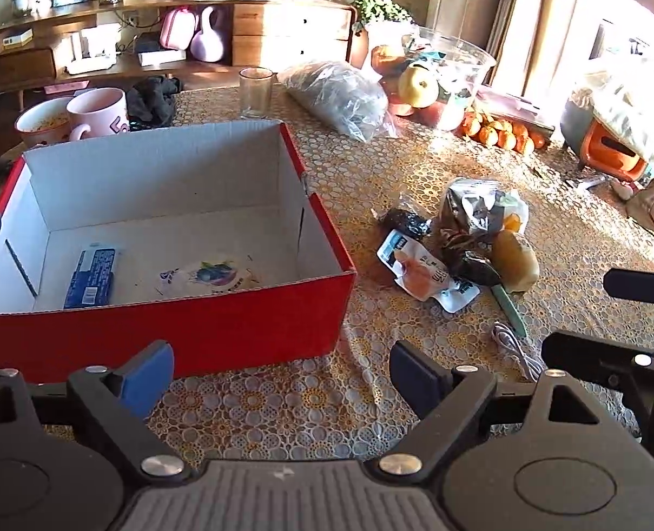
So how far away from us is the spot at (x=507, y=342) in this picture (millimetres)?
~367 mm
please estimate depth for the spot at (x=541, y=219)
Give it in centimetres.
~54.3 cm
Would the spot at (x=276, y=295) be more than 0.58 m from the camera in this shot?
no
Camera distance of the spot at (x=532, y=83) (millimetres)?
~1563 mm
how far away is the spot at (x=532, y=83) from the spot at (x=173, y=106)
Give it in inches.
~65.0 in
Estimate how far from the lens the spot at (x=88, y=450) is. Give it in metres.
~0.058 m
